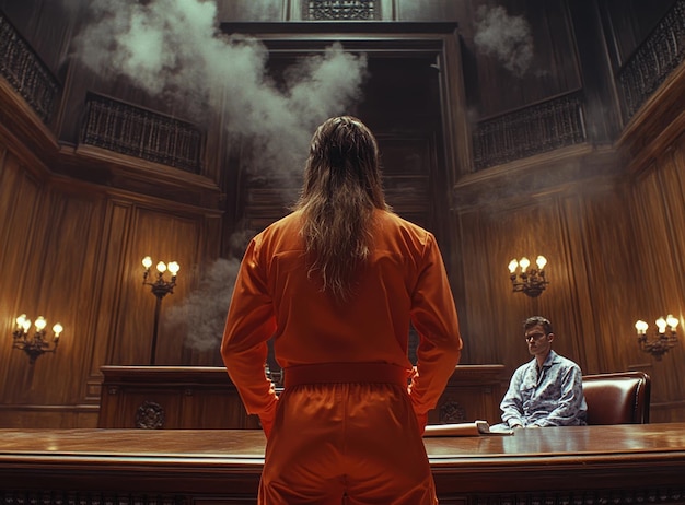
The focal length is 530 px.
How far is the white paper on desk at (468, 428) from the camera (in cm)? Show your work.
Endpoints: (423, 433), (513, 430)
Physical size ≈ 34.9 cm
Size in pixels = √((513 - 423)² + (433 - 430)²) = 90 px
Distance from the camera = focal length · physical size / size in pixels = 530 · 34.9 / 90 = 205.5 cm
